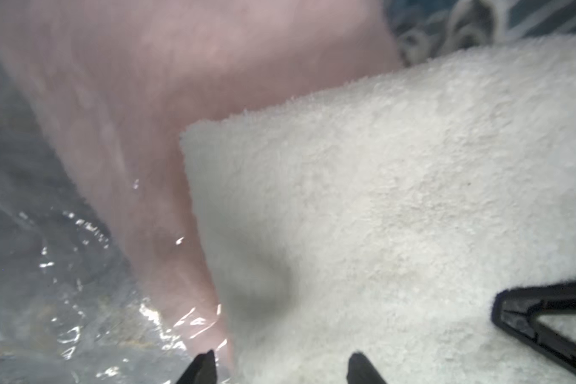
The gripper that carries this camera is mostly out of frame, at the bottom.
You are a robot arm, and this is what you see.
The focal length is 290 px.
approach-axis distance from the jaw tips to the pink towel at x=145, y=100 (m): 0.065
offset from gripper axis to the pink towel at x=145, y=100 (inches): left: 2.3 and up: 2.9
